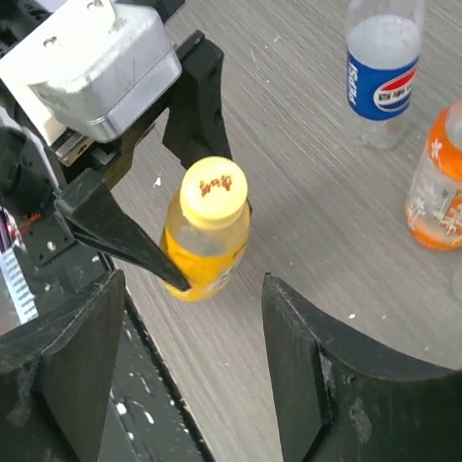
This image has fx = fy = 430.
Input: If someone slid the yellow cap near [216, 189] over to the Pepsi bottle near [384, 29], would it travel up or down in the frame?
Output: up
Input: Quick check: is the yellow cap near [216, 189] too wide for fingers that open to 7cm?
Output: no
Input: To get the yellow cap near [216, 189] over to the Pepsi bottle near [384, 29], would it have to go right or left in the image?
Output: right
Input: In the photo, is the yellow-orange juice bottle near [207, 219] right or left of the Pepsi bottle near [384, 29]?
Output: left
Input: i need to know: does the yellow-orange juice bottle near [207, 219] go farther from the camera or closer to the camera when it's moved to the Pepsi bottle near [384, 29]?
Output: farther
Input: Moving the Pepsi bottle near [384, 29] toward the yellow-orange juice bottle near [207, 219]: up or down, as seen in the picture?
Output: down
